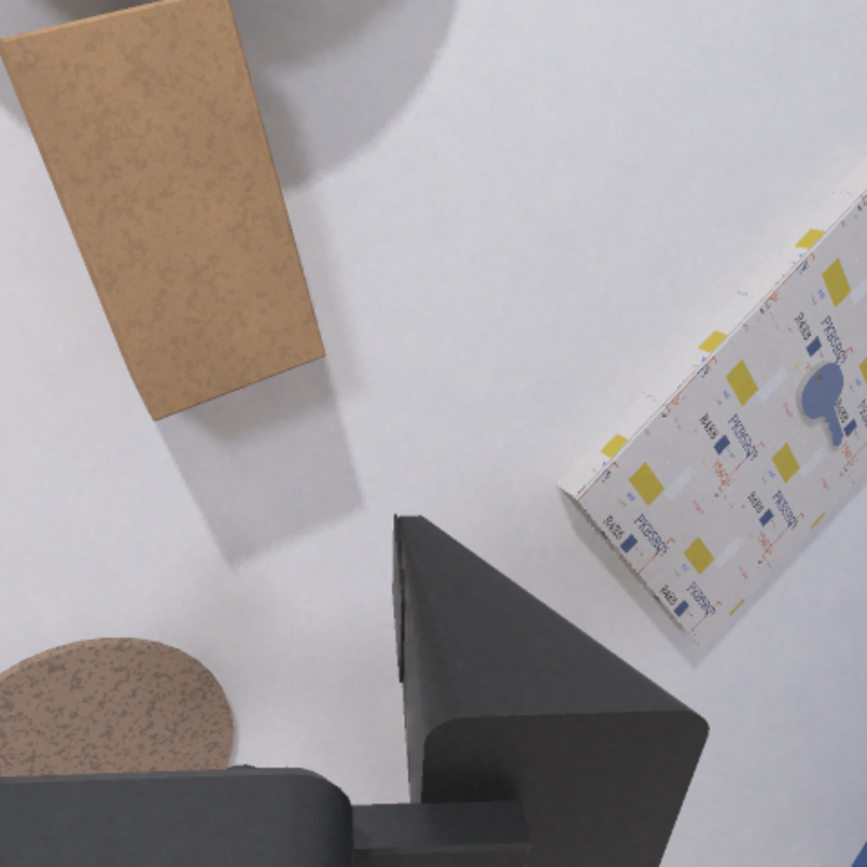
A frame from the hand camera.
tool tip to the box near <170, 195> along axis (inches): 3
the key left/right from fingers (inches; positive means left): -9
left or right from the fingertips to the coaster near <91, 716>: left
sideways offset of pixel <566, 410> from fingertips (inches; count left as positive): -4
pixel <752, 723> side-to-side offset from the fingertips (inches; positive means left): -10
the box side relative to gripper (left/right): left
